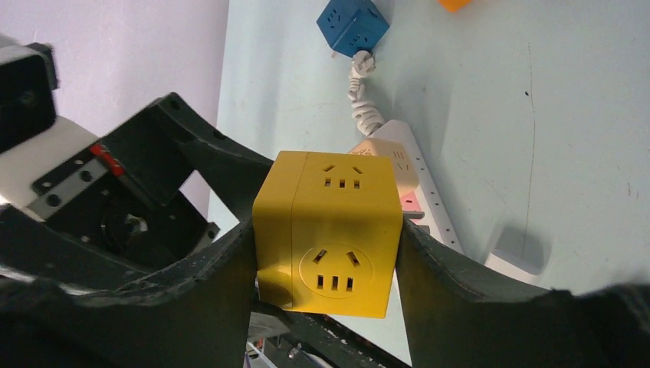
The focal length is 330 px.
- Measure the width of the yellow cube socket at pixel <329, 245> from the image. Use centimetres. Leave out the unit.
= 5.7
- Hey, which is nearer the camera, the yellow cube socket at pixel <329, 245> or the blue cube socket at pixel <352, 23>?
= yellow cube socket
- What is the distance between the yellow cube socket at pixel <329, 245> and the blue cube socket at pixel <352, 23>, measured point to point? Use centimetres. Leave out the unit.
= 34.3
